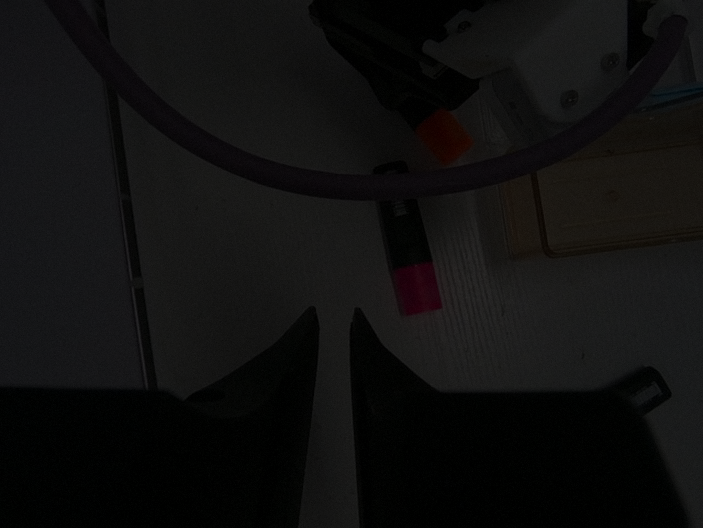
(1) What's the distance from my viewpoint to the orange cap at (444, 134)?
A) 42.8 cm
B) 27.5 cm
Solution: B) 27.5 cm
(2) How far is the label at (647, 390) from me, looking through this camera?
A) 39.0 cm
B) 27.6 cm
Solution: B) 27.6 cm
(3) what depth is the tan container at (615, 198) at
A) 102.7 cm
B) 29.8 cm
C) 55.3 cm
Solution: B) 29.8 cm
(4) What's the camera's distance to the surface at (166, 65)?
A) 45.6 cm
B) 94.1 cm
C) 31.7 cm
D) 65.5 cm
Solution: C) 31.7 cm
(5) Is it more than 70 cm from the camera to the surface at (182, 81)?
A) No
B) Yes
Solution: A) No
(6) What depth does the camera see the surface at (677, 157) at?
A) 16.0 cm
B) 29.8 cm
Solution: B) 29.8 cm
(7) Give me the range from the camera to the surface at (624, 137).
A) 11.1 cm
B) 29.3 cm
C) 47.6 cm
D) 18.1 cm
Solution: B) 29.3 cm
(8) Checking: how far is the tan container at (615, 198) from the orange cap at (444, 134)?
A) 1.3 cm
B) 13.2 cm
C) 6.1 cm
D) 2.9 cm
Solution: B) 13.2 cm
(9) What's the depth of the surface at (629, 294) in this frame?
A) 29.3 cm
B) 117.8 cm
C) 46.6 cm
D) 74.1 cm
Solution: A) 29.3 cm
